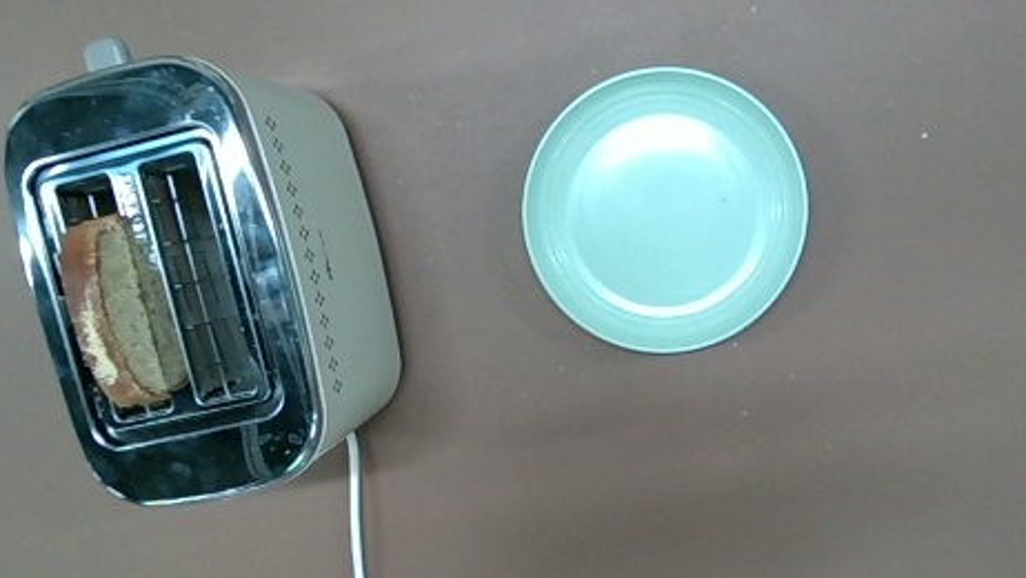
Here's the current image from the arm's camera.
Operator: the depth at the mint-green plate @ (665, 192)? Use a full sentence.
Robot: Measured from the camera, the mint-green plate @ (665, 192) is 62 centimetres away.
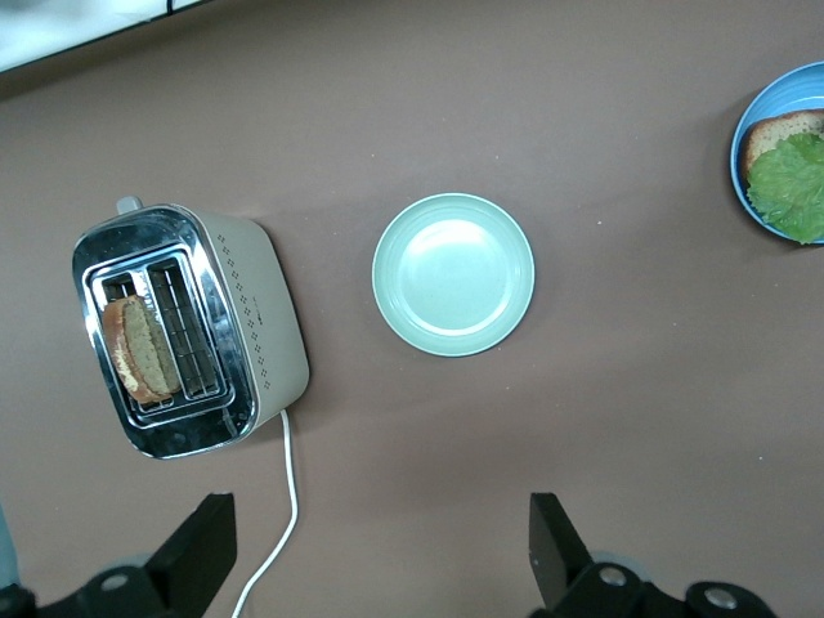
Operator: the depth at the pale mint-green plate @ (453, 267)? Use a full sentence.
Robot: Measured from the camera, the pale mint-green plate @ (453, 267) is 62 centimetres away.
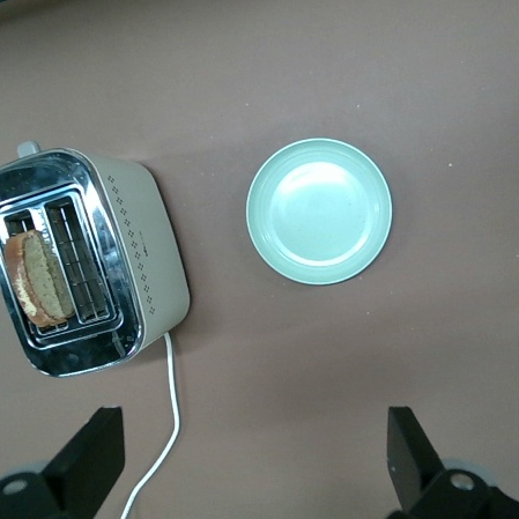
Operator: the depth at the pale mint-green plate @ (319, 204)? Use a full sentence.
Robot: Measured from the camera, the pale mint-green plate @ (319, 204) is 62 centimetres away.
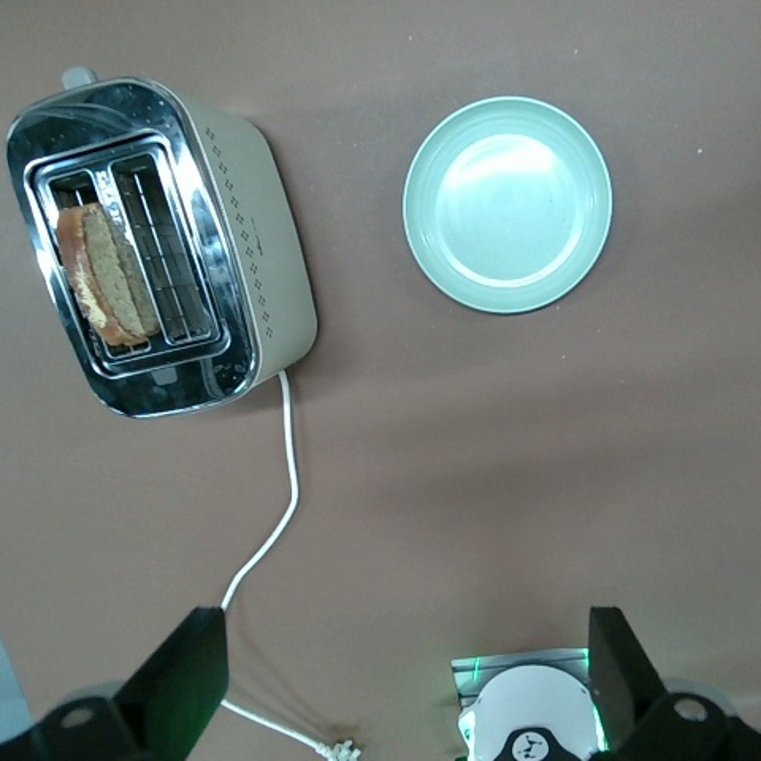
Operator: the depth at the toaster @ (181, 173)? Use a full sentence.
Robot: Measured from the camera, the toaster @ (181, 173) is 44 centimetres away.
